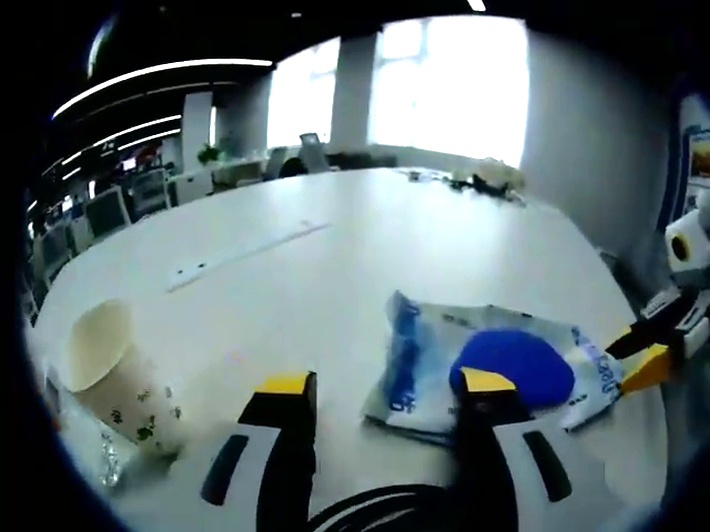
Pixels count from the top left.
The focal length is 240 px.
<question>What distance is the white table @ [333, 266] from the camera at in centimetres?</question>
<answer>27.7 cm.</answer>
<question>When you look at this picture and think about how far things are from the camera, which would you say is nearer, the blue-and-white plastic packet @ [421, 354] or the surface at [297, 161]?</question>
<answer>The blue-and-white plastic packet @ [421, 354].</answer>
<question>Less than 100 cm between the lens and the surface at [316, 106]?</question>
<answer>No.</answer>
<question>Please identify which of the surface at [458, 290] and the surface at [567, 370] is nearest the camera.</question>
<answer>The surface at [567, 370].</answer>
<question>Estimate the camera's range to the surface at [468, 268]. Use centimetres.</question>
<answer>30.0 cm.</answer>
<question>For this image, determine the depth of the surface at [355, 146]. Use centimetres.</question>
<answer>262.6 cm.</answer>
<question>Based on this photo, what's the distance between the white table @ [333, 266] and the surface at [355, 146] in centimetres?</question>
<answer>283.4 cm.</answer>
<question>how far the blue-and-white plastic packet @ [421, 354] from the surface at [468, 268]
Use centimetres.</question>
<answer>18.5 cm.</answer>
